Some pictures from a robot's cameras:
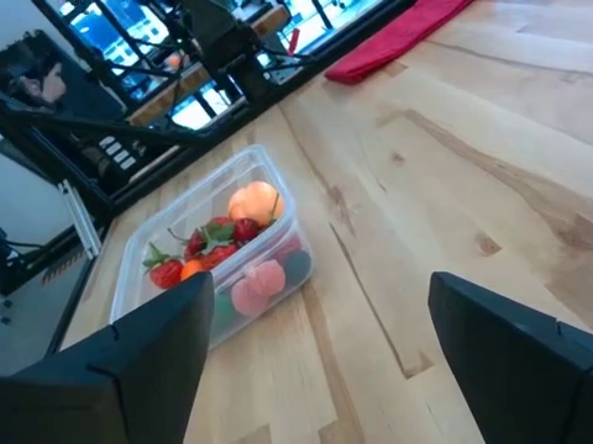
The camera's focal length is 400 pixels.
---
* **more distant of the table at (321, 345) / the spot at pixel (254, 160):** the spot at pixel (254, 160)
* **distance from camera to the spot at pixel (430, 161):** 33.9 centimetres
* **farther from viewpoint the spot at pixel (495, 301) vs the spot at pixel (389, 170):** the spot at pixel (389, 170)
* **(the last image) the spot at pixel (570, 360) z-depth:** 6.2 centimetres
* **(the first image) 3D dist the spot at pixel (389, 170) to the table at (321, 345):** 17.5 centimetres
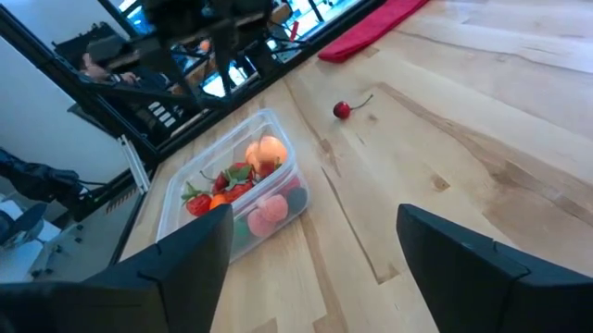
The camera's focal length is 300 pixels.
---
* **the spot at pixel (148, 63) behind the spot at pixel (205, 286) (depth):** 22.1 centimetres
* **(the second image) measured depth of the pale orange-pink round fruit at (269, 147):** 37.4 centimetres
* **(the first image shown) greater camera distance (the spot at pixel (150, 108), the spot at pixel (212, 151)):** the spot at pixel (150, 108)
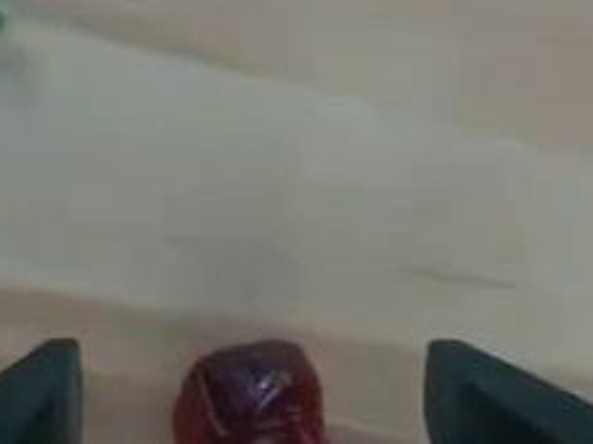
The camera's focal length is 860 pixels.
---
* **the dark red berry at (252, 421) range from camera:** 11.5 centimetres
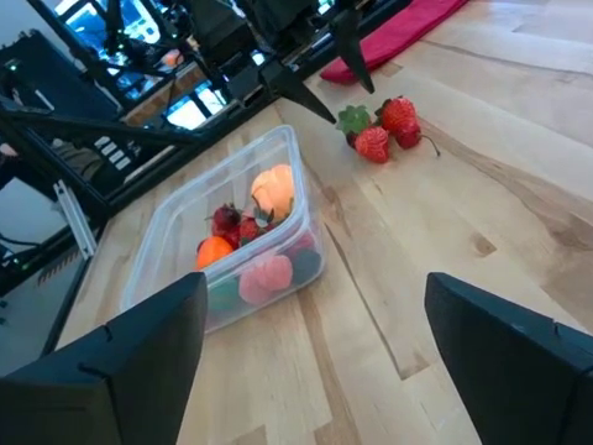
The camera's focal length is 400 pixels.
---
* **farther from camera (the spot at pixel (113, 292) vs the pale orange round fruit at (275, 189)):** the spot at pixel (113, 292)
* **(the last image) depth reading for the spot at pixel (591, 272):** 20.4 centimetres
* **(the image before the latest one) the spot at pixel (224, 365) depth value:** 11.8 centimetres
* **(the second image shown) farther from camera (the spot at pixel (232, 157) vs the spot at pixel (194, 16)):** the spot at pixel (232, 157)
